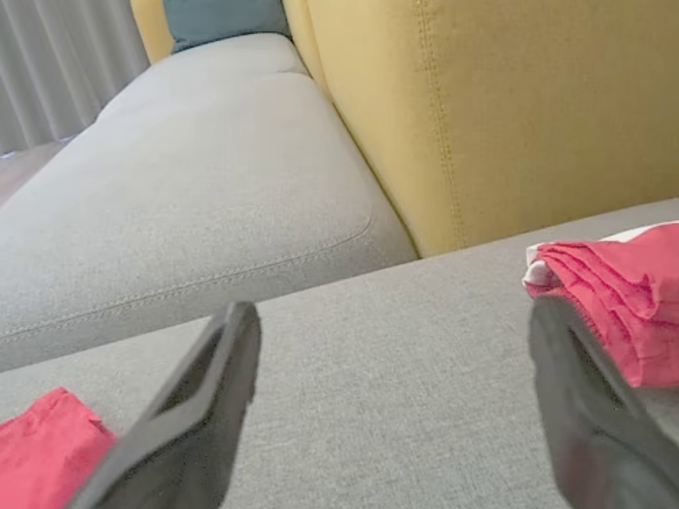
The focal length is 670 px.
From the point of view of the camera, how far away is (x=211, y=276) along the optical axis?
2.104 feet

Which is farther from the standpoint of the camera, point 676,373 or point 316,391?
point 316,391

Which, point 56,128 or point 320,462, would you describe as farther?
point 56,128

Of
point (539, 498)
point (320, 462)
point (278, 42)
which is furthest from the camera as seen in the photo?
point (278, 42)

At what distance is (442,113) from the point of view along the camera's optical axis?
0.564 m

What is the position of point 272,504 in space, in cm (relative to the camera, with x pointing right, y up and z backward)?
(-2.7, -10.2, -27.3)

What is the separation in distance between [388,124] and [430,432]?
0.448m

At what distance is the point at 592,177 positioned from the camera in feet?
1.885

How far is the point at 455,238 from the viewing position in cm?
61.7

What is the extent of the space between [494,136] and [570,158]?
0.071 m

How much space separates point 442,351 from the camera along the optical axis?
0.346 metres

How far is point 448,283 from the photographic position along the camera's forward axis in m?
0.423

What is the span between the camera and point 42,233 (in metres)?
0.784

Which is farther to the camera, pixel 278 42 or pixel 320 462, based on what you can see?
pixel 278 42

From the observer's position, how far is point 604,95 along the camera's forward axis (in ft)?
1.799

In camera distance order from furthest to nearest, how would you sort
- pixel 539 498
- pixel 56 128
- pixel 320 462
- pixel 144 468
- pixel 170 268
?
pixel 56 128
pixel 170 268
pixel 320 462
pixel 539 498
pixel 144 468

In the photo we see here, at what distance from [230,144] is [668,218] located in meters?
0.641

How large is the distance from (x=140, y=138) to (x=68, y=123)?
2836 millimetres

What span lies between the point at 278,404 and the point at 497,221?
1.071 ft

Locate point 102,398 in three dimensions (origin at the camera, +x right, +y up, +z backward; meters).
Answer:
(-0.134, -0.082, -0.389)

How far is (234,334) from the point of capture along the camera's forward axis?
0.101 metres

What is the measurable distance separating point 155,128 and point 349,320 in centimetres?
87.4

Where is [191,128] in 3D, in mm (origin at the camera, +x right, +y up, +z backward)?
(-238, 203, -1109)
